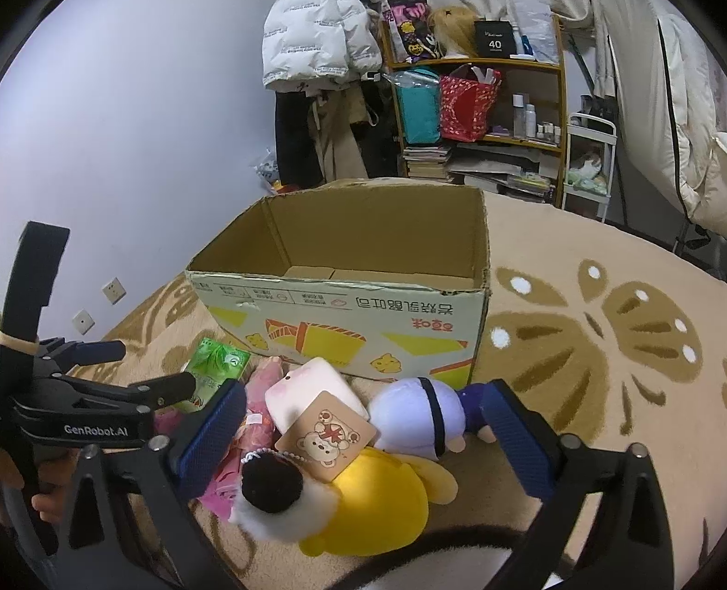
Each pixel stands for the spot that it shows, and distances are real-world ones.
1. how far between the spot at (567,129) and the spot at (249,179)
approx. 1358 mm
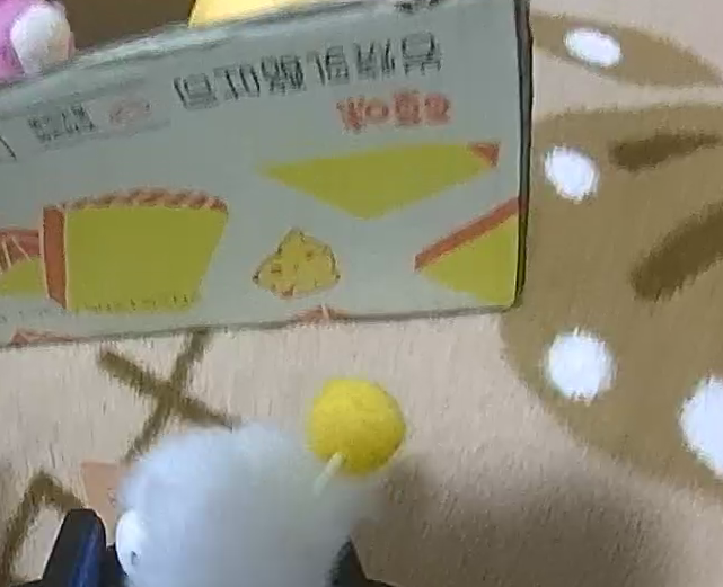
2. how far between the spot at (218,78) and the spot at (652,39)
approx. 234 mm
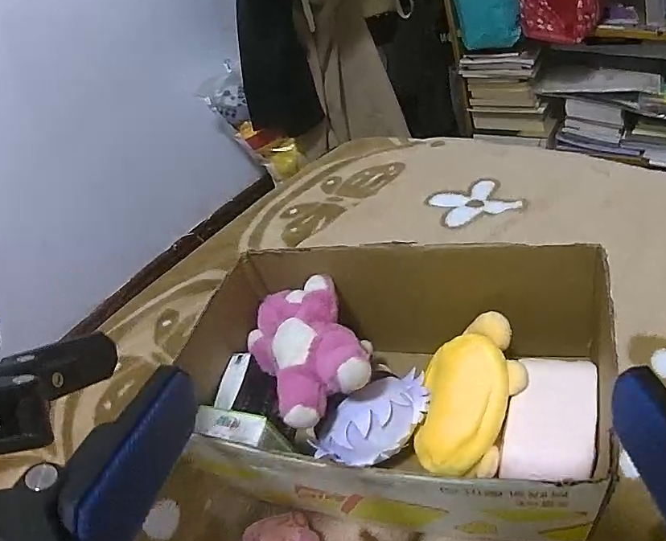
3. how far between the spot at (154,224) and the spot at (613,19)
approx. 1295 mm
